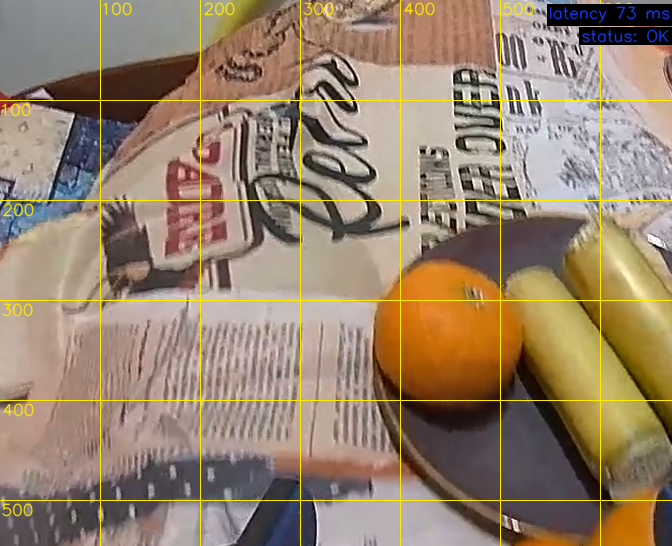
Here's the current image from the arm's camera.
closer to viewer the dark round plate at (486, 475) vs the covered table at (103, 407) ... the dark round plate
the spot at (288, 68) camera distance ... 615 millimetres
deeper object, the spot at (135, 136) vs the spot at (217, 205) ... the spot at (135, 136)
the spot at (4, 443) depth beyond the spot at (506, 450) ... 43 millimetres
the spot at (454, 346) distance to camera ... 237 millimetres
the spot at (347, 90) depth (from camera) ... 529 millimetres
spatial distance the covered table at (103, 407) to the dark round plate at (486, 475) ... 183 millimetres
